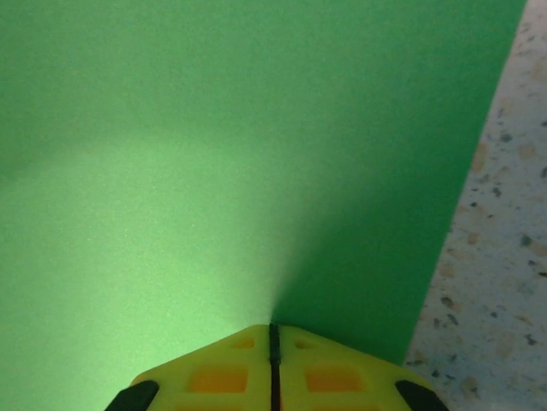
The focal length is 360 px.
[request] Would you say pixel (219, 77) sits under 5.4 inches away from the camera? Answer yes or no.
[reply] Yes
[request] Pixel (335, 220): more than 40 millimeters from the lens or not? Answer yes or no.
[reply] Yes
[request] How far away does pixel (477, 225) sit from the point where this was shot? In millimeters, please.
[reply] I'd estimate 63 millimeters.
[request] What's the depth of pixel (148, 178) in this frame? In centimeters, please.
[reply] About 8.4 centimeters from the camera.
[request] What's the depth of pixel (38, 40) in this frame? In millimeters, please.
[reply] 80 millimeters or so.
